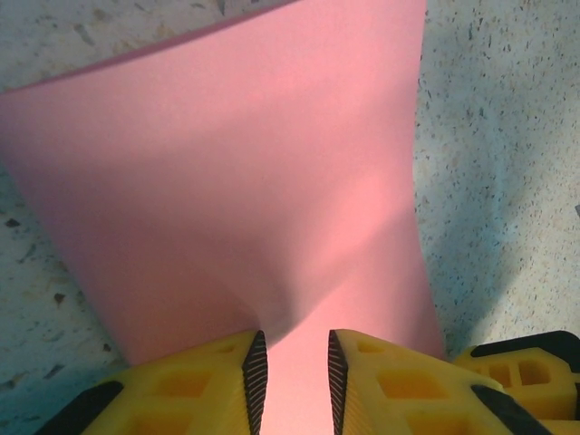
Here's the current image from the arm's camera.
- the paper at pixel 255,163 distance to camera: 0.084 m
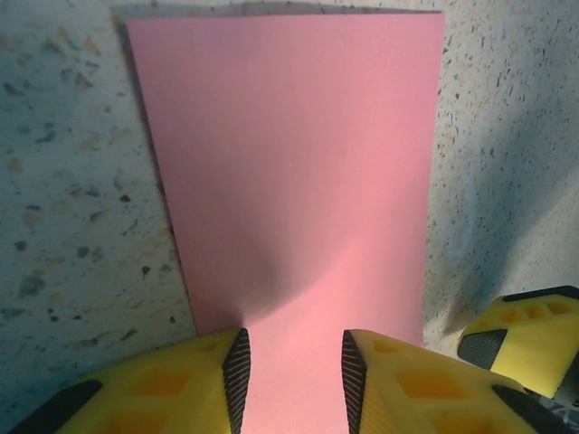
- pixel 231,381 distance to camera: 0.073 m
